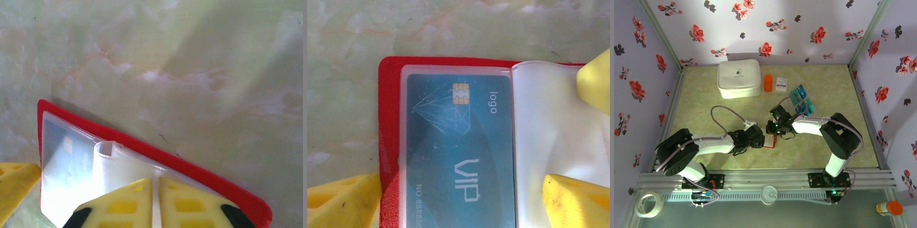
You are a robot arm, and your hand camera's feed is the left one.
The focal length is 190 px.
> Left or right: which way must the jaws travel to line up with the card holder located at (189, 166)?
right
